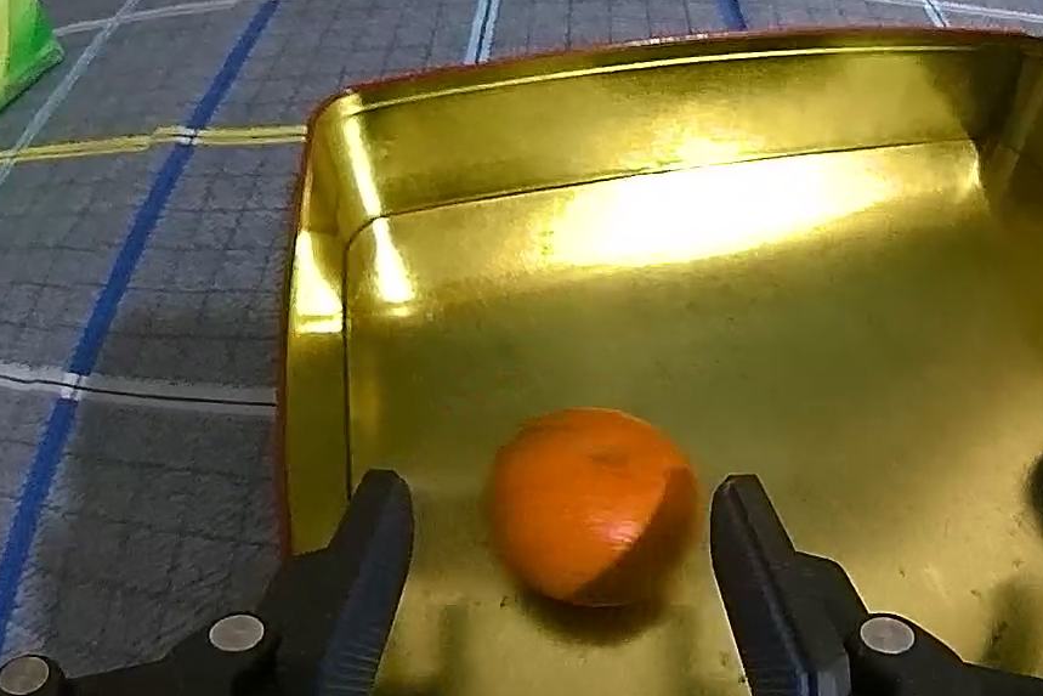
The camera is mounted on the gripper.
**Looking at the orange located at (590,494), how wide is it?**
About 39 millimetres

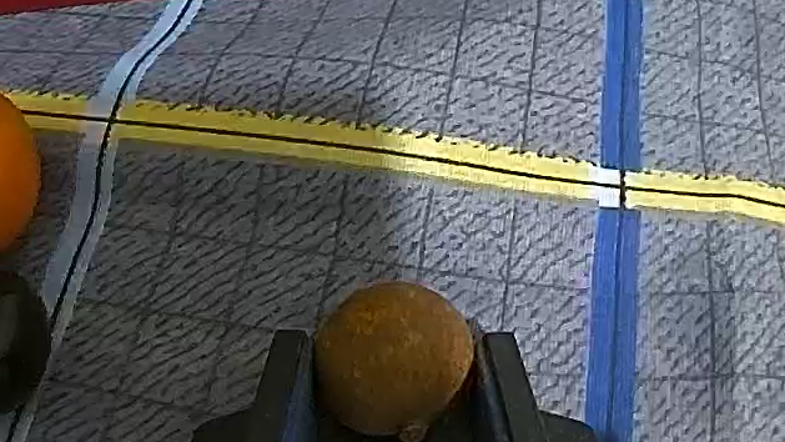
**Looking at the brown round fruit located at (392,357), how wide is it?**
About 23 millimetres

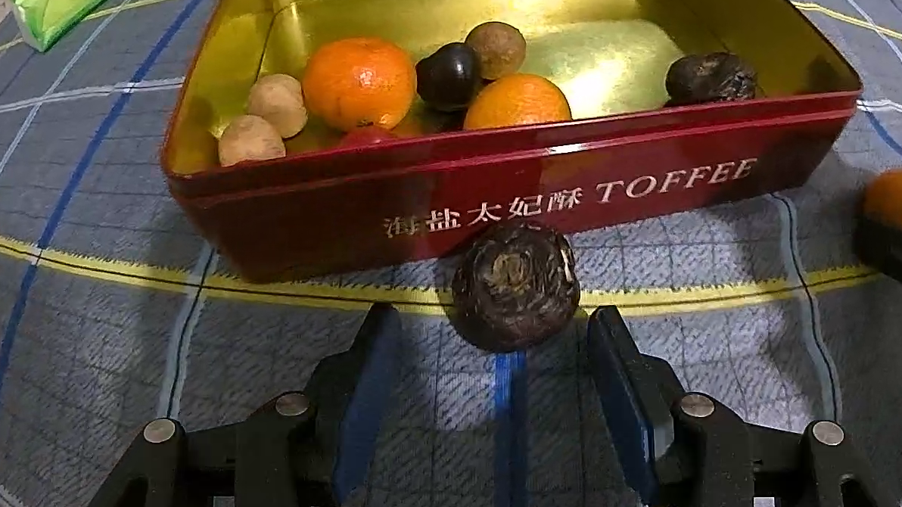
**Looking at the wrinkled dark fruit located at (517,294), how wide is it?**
About 33 millimetres

